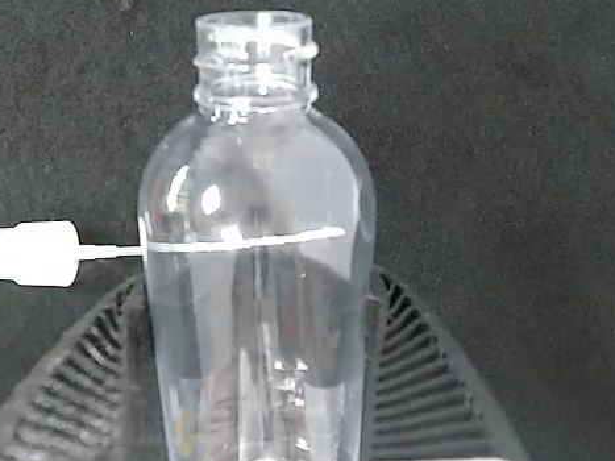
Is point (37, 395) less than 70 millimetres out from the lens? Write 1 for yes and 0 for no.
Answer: 0
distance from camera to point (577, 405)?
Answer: Approximately 213 millimetres.
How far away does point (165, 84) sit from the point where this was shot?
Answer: Approximately 221 millimetres.
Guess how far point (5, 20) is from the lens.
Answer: Approximately 222 millimetres.
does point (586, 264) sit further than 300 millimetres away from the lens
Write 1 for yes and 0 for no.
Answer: 0
